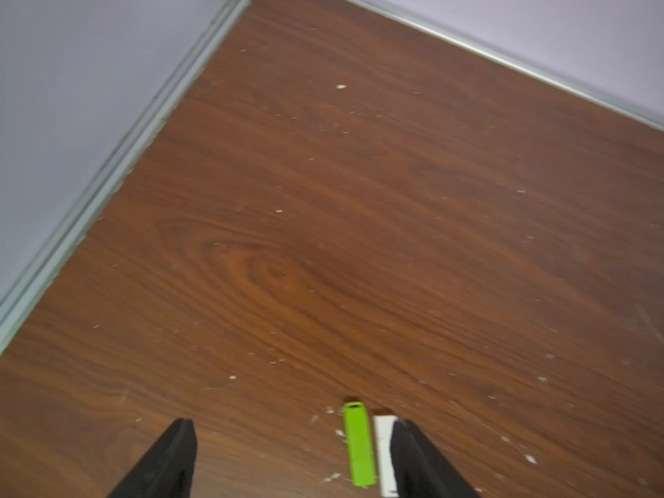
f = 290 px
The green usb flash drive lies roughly 186 millimeters from the fingertips.
